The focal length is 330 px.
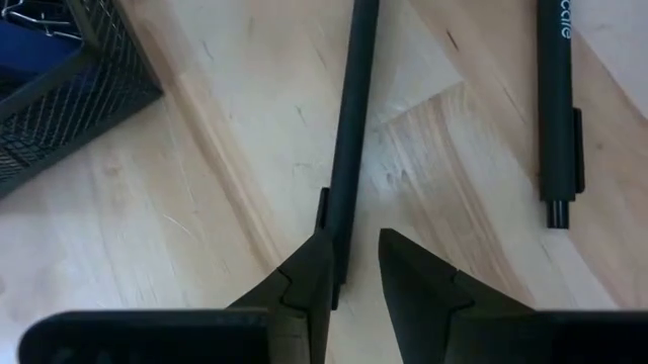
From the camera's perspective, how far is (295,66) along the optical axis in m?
0.13

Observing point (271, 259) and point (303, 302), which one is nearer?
point (303, 302)

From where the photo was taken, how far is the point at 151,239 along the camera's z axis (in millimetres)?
132

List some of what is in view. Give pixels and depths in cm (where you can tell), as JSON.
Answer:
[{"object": "black mesh organizer", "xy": [61, 111]}, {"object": "plain pen", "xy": [348, 120], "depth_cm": 11.8}]

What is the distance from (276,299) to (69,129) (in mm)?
125

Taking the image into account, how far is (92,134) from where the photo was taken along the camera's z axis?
139mm

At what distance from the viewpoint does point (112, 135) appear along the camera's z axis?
141 millimetres

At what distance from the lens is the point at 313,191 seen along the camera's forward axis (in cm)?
12.5

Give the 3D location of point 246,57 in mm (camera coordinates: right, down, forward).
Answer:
(-33, -54, 136)

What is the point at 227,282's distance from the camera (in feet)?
0.41

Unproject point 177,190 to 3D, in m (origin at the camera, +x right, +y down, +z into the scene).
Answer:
(-0.061, 0.002, 0.133)

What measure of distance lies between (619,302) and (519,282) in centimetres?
3.0

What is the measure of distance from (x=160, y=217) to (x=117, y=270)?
0.091ft

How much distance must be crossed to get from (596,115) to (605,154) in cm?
1.4

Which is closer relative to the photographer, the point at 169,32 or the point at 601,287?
the point at 601,287

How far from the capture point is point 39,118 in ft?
0.39

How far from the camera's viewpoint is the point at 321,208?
0.12 meters

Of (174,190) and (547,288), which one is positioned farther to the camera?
(174,190)
